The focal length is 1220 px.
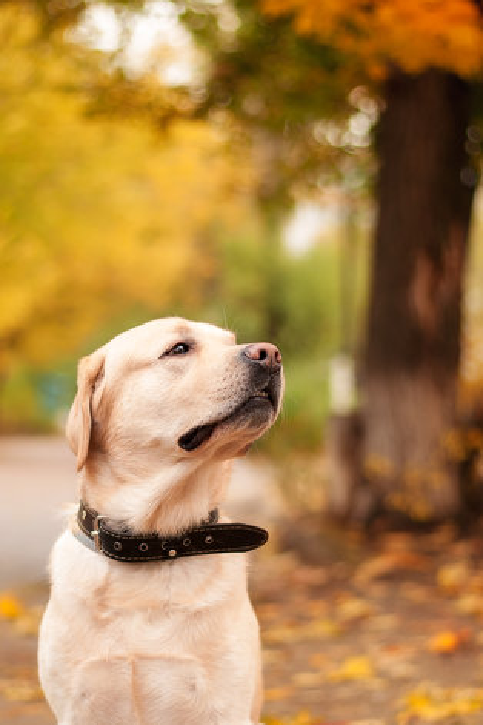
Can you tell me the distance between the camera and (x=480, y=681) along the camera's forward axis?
6089 millimetres

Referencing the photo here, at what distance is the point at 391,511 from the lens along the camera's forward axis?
10.2 metres

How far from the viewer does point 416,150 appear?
10336mm

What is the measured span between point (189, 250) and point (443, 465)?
31.2 meters

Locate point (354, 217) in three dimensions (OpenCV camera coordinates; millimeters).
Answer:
(1615, -2068, 17752)

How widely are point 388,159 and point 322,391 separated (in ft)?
37.7

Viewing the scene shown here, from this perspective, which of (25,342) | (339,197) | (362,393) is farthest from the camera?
(25,342)

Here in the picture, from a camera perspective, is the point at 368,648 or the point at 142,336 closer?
the point at 142,336

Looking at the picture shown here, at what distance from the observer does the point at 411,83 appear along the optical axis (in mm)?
10454

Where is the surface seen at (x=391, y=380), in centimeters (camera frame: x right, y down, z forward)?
(126, 16, 1036)

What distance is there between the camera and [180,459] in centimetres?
318

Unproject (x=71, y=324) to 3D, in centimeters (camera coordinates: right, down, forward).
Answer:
(-526, -119, 3771)

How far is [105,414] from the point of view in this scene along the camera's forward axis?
326 centimetres

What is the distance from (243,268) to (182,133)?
454 centimetres

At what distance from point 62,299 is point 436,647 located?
3077 centimetres

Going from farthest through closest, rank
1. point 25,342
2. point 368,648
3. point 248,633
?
point 25,342
point 368,648
point 248,633

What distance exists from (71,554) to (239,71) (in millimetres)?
8931

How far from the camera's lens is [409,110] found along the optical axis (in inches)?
409

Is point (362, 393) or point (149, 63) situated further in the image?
point (149, 63)

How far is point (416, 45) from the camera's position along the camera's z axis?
8108mm

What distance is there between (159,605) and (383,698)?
3.32 metres

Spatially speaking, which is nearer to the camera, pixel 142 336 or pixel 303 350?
pixel 142 336

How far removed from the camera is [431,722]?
545 centimetres
